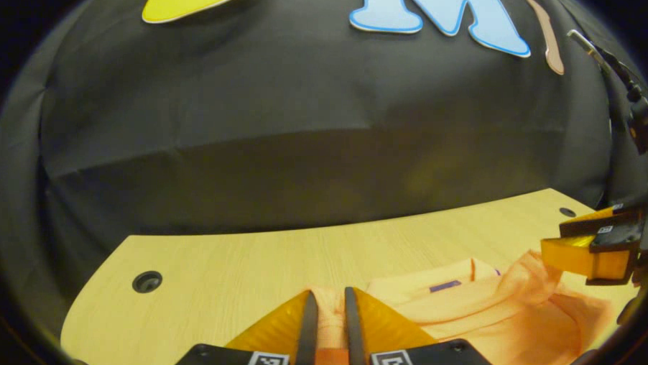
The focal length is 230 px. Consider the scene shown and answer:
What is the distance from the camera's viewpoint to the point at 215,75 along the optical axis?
10.78 inches

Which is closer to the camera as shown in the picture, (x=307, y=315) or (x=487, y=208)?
(x=307, y=315)

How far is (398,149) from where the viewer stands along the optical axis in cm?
33.9

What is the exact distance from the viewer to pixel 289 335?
0.084 metres

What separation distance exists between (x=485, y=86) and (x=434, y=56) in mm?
119

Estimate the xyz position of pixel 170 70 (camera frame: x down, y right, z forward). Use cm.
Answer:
(-20.2, -24.2, 26.1)

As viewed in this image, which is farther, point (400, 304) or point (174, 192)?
point (174, 192)

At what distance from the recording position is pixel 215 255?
1.019 feet

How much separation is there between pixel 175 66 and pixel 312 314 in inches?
15.65

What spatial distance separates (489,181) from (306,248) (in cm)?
38.9

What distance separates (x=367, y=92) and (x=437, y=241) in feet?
0.901

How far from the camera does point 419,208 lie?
38.8cm

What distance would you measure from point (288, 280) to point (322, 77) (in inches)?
12.14

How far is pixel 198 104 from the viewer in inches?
11.27

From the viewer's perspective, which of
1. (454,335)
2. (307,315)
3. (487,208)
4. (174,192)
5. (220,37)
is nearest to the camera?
(307,315)

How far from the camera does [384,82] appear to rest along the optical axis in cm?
29.7

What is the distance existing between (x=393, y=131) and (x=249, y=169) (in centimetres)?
22.5

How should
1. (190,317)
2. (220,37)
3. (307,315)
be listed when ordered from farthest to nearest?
1. (220,37)
2. (190,317)
3. (307,315)

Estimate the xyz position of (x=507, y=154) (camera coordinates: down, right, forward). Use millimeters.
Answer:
(-71, 378, 361)

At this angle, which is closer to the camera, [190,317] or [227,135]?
[190,317]

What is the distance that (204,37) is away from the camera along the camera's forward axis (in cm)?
24.8

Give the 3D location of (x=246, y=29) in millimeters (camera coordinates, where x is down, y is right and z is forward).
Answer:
(-257, -116, 252)

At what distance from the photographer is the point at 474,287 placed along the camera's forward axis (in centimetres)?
18.5
